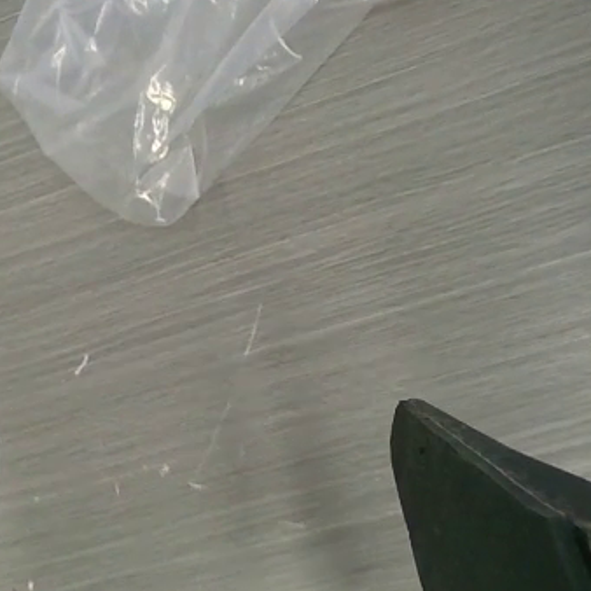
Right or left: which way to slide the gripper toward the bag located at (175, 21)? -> left
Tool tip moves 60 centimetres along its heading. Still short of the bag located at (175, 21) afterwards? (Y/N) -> N
